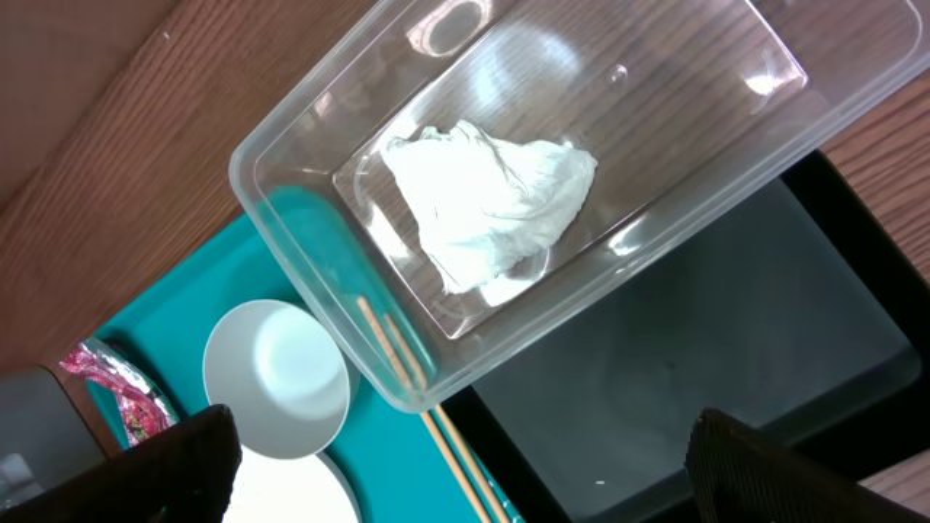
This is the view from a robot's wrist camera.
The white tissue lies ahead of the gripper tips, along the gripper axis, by 8.9 inches.
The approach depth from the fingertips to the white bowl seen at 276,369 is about 9.5 inches.
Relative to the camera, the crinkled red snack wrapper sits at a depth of 15.5 inches.
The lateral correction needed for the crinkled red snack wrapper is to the left.
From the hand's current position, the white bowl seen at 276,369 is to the left.
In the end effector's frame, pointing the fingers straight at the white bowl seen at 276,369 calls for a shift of 6.0 inches to the left and 6.8 inches down.
